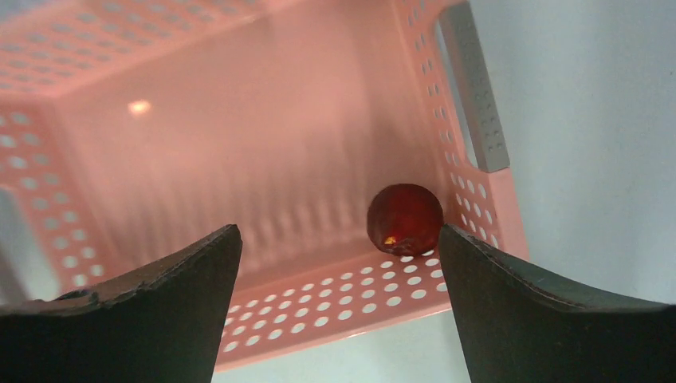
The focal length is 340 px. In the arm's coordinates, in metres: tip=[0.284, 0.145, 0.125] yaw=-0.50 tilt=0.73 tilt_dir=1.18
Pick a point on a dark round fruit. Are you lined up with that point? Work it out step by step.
Dark round fruit: at (404, 215)
Going straight down, the gripper lands at: (355, 193)
Error right in the image ≈ 0.033 m
Error up in the image ≈ -0.009 m
Image right, in the arm's axes = (cos(yaw), sin(yaw)) = (cos(-0.50), sin(-0.50)) = (0.878, -0.479)
Image up, in the arm's axes = (-sin(yaw), cos(yaw)) = (0.479, 0.878)
Move = error right × image right + error up × image up = 0.033 × (0.878, -0.479) + (-0.009) × (0.479, 0.878) = (0.025, -0.024) m
New position = tip + move = (0.284, 0.145) + (0.025, -0.024) = (0.309, 0.121) m
Length of the move = √(0.025² + (-0.024)²) = 0.035 m
Lined up (within 0.02 m)? 0.035 ≥ 0.02, so no
